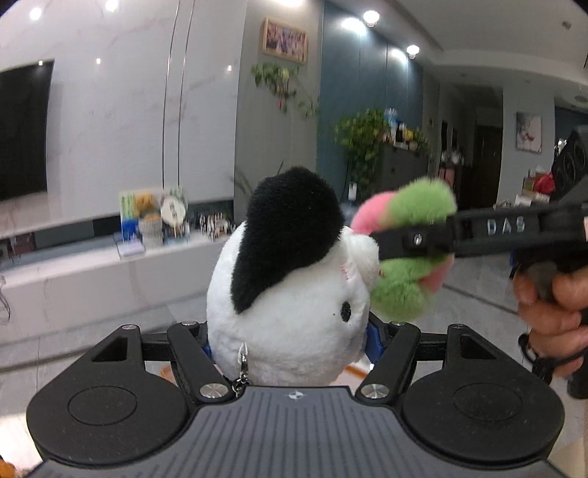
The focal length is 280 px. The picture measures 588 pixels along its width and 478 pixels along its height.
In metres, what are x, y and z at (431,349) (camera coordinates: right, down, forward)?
(0.052, 0.039, 0.090)

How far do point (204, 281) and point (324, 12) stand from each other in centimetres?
248.4

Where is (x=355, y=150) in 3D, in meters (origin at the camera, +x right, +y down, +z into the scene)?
(0.549, -0.870, 2.370)

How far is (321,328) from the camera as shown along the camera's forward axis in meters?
0.093

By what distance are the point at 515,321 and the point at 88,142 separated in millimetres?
2691

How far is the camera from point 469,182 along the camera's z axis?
459.6 cm

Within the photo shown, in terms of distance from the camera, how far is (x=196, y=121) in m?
1.488

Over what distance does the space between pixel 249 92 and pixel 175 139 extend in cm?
61.8

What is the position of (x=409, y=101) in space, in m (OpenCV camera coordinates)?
(1.511, -1.923, 3.058)

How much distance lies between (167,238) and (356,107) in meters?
2.109

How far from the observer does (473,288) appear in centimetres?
170.7

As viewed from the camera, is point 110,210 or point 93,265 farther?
point 110,210

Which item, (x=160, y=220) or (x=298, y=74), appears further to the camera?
(x=298, y=74)

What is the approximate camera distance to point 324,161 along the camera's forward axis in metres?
2.314

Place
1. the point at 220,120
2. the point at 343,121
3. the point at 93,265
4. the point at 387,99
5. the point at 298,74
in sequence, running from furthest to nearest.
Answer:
the point at 387,99, the point at 343,121, the point at 298,74, the point at 220,120, the point at 93,265

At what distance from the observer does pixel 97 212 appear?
1234 mm

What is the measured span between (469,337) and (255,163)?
6.315ft

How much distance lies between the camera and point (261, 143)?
1851 millimetres

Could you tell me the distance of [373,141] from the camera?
2.288m

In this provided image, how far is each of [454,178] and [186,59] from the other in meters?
4.556

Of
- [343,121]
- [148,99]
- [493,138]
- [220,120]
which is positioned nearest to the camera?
[148,99]

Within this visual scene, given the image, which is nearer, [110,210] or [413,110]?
[110,210]

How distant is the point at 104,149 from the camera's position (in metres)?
1.164
